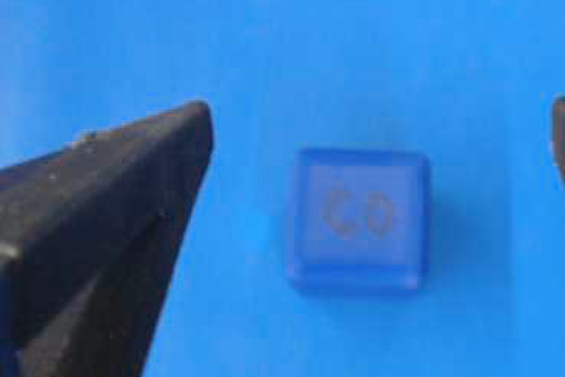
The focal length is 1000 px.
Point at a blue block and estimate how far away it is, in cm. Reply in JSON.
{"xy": [359, 219], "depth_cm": 28.1}
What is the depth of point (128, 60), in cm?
33.7
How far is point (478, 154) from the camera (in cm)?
33.4
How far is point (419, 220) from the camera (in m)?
0.283
